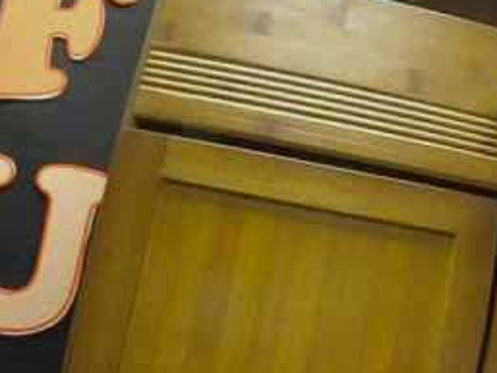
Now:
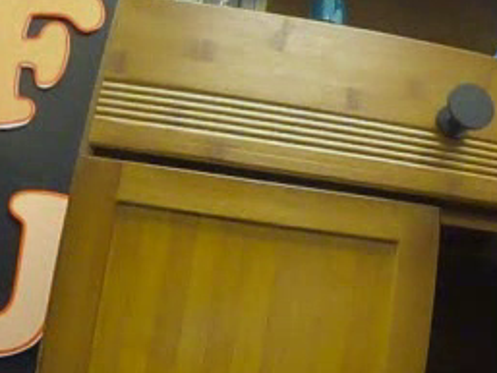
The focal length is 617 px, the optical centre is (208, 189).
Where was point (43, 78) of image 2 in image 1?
[76, 49]
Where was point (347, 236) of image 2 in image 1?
[402, 226]
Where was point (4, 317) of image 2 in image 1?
[26, 294]
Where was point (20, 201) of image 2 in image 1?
[47, 175]
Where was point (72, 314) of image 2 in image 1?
[108, 293]
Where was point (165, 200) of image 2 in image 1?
[212, 178]
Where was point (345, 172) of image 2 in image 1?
[403, 158]
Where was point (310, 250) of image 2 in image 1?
[364, 238]
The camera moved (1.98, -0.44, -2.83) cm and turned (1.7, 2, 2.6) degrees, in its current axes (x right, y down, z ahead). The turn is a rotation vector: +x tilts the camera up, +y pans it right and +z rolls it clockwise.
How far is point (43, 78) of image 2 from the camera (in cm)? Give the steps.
Match in image 1: (76, 49)
Lens distortion: too large to triangulate
Estimated depth ≈ 97.5 cm
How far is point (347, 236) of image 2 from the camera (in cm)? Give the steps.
Match in image 1: (402, 226)
Lens distortion: too large to triangulate
Estimated depth ≈ 43.5 cm
